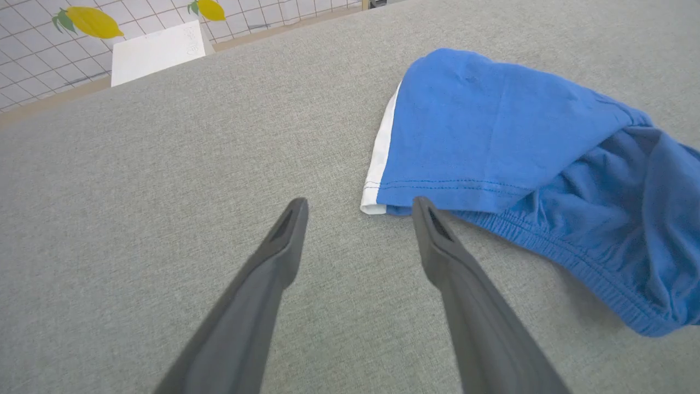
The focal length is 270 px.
Who's farther from the camera here, the point at x=350, y=53 or the garment at x=492, y=137? Reply in plain English.

The point at x=350, y=53 is farther.

Estimate the camera's range to the point at x=590, y=230. Reply in plain English.

Estimated at 6.3 inches.

i need the depth for the point at x=245, y=76
Reply in plain English.

About 10.5 inches.

So how far away from us is the point at x=516, y=302 in this picture? Reply in plain English.

Around 6.8 inches.

